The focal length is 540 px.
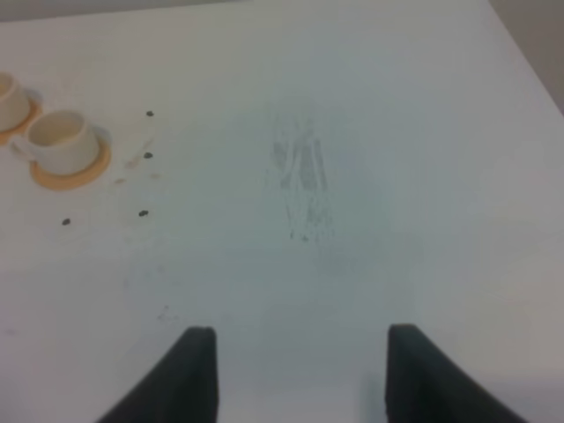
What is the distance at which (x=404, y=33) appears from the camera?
0.632m

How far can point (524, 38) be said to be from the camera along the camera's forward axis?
0.619 meters

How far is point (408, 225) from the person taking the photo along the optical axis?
1.497ft

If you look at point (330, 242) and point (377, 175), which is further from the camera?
point (377, 175)

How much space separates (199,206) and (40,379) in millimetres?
183

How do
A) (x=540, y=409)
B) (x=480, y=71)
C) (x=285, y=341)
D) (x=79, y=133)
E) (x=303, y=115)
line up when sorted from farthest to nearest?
1. (x=480, y=71)
2. (x=303, y=115)
3. (x=79, y=133)
4. (x=285, y=341)
5. (x=540, y=409)

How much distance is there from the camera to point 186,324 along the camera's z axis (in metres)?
0.404

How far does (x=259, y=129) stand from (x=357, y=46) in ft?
0.571

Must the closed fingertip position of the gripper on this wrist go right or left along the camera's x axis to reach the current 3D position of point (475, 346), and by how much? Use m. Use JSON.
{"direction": "right", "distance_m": 0.133}

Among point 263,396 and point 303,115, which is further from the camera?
point 303,115

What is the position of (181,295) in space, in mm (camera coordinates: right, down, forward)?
(-80, 65, 420)

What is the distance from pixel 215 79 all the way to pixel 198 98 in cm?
3.5

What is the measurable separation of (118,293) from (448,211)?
0.927 ft

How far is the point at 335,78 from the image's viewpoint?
58.5 centimetres

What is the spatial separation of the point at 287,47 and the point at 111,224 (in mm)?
298

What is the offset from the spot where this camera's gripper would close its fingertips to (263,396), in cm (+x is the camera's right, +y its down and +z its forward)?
(-1.6, 9.5, 24.7)

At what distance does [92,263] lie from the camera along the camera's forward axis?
1.450 feet

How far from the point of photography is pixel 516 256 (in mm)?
434

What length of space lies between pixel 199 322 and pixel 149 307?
4.3 cm

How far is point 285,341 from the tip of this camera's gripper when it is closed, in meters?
0.279

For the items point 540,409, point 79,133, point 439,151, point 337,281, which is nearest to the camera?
point 540,409

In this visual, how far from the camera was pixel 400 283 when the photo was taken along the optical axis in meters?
0.421

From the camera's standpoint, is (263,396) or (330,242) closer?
(263,396)

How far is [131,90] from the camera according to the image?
583 mm

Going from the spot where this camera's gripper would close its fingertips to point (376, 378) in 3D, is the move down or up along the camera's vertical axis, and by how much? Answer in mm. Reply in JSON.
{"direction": "down", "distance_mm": 84}

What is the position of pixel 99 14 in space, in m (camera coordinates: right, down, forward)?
(-0.232, -0.248, 0.679)

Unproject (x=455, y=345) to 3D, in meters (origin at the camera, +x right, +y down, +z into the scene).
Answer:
(0.122, 0.095, 0.387)
